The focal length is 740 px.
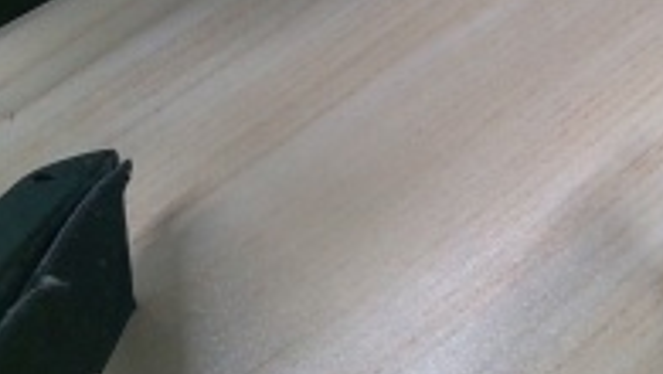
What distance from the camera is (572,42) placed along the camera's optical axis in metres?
0.122

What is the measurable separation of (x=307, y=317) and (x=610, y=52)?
6.7cm

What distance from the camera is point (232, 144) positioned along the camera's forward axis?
114 mm

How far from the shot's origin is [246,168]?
11.2cm

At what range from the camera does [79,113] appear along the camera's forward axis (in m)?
0.117

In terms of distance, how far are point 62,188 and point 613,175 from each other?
0.258ft

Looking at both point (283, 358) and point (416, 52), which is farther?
point (416, 52)

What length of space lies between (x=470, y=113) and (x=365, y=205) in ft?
0.076

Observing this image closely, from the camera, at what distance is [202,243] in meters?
0.107

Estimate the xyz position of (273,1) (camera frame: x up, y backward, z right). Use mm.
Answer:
(32, -126, -10)

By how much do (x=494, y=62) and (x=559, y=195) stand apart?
0.082 feet

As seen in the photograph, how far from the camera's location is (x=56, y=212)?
73 mm

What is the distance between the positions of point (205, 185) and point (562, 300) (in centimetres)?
5.4

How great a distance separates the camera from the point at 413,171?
0.368ft

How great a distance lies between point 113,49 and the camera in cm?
12.2

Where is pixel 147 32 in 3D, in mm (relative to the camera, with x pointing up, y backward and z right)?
(26, -123, -31)

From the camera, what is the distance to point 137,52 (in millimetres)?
122

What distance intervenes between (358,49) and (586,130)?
0.127ft

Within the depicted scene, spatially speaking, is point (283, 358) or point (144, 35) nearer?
point (283, 358)

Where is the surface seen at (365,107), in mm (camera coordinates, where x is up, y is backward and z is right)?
(13, -117, 5)
